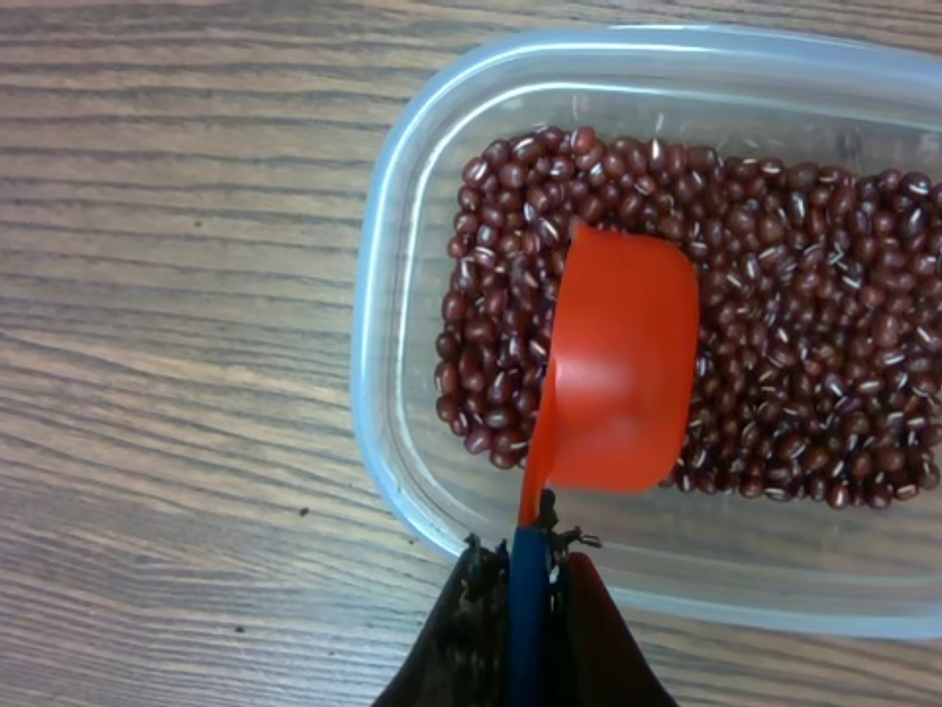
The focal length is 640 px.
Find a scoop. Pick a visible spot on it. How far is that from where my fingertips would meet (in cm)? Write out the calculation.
Where the fingertips would meet: pixel (545, 585), depth ≈ 9.5 cm
Scoop: pixel (615, 405), depth ≈ 12.6 cm
Ahead = object depth - fingertip depth = 12.6 - 9.5 = 3.1 cm
Right of the fingertips ≈ 1.4 cm
Down from the fingertips ≈ -2.4 cm
Total distance = √(ahead² + right² + down²) = √(3.1² + 1.4² + (-2.4)²) = 4.2 cm
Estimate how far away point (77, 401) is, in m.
0.217
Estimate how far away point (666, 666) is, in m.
0.214
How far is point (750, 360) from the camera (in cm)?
17.6
